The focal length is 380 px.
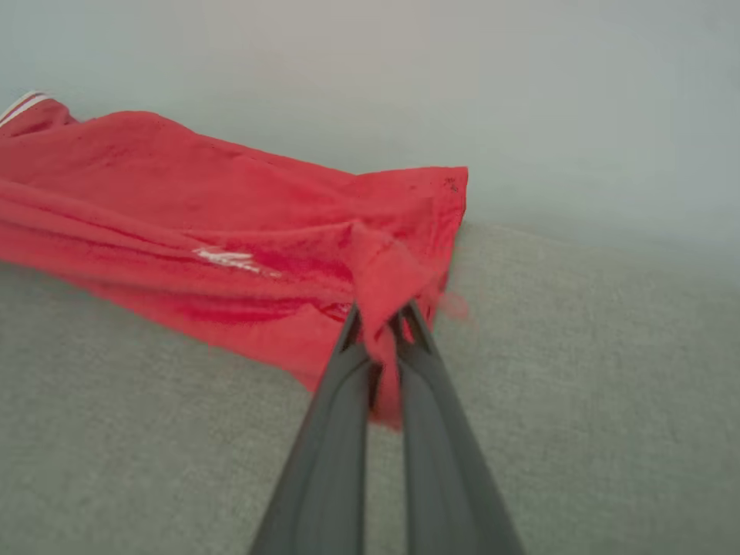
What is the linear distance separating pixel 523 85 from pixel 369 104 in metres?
0.142

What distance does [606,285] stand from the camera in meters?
0.248

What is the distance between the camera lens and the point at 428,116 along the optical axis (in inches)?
14.15

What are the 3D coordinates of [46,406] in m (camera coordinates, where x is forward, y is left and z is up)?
(0.177, 0.154, -0.062)

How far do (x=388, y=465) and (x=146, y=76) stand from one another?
1.554 ft

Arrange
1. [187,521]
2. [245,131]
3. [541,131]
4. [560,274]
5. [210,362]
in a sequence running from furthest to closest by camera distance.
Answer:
[245,131]
[541,131]
[560,274]
[210,362]
[187,521]

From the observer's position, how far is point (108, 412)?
0.176 m

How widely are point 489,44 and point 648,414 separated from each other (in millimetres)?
289

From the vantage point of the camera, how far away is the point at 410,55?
32.3 cm

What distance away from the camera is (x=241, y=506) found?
0.154 metres

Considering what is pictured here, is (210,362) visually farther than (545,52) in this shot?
No

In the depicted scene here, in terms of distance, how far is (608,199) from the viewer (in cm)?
37.1

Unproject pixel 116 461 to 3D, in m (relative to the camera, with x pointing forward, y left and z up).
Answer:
(0.163, 0.110, -0.080)

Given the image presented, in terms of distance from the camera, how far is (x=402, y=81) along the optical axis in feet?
1.120

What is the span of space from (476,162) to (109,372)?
0.351 metres

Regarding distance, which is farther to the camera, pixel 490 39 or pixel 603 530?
pixel 490 39

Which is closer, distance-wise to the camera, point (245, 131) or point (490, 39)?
point (490, 39)

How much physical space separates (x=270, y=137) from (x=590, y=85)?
1.065ft

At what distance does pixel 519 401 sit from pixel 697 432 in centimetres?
9.4

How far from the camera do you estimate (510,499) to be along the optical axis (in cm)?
16.1

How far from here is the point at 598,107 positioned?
31.0cm

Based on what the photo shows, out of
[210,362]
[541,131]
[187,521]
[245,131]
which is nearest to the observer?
[187,521]

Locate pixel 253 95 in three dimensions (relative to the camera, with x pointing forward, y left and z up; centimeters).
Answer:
(39.6, 12.4, 19.4)
